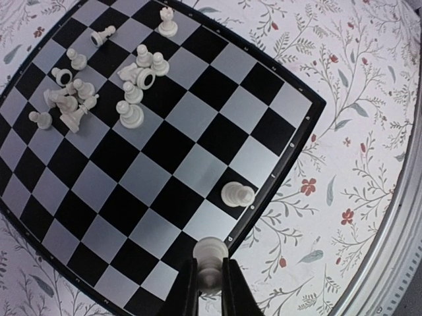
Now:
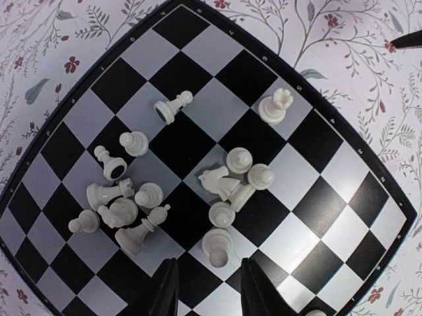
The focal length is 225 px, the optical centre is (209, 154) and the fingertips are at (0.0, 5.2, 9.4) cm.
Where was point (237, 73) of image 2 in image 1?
[146, 13]
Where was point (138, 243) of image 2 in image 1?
[74, 119]
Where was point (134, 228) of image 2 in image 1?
[74, 112]
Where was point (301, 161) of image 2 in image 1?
[192, 57]
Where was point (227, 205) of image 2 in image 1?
[135, 86]
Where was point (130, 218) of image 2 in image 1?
[72, 108]
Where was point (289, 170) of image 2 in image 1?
[184, 63]
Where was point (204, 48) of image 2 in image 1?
[125, 2]
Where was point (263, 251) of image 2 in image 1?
[168, 121]
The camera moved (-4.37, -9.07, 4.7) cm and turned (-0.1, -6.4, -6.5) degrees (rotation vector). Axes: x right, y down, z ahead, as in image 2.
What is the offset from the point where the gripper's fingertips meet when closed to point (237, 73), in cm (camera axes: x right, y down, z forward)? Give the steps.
Match in image 1: (146, 13)
Lens distortion: too large to triangulate
Estimated depth ≈ 14.3 cm
Right of the camera ≈ 1.9 cm
Down from the camera ≈ -5.4 cm
Offset = (right, down, depth) - fingertips = (1.9, -5.4, 14.3) - (0.0, 5.2, 9.4) = (1.9, -10.6, 4.9) cm
Would the fingertips close on that exact spot? no
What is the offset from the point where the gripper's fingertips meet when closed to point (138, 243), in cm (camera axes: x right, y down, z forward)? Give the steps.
Match in image 1: (74, 119)
Lens distortion: too large to triangulate
Estimated depth ≈ 12.0 cm
Right of the camera ≈ -4.1 cm
Down from the camera ≈ 5.2 cm
Offset = (right, down, depth) - fingertips = (-4.1, 5.2, 12.0) - (0.0, 5.2, 9.4) = (-4.1, 0.0, 2.6) cm
Would the fingertips close on that exact spot? no
